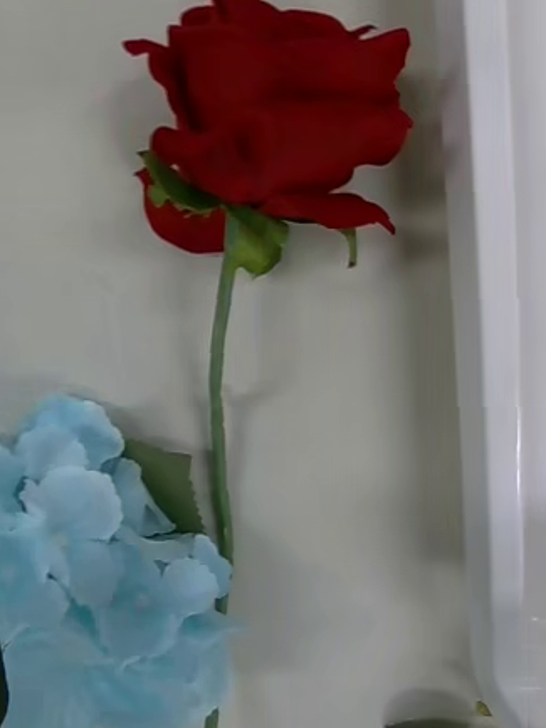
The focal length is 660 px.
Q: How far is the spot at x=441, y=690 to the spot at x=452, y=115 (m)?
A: 0.244
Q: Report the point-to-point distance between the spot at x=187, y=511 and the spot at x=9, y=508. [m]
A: 0.068
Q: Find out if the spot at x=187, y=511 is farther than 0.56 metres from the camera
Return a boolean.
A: False
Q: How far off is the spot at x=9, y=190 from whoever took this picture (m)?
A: 0.240
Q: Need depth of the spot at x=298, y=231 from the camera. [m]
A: 0.238
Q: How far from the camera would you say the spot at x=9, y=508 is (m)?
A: 0.217
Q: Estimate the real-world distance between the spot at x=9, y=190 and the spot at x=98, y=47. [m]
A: 0.062
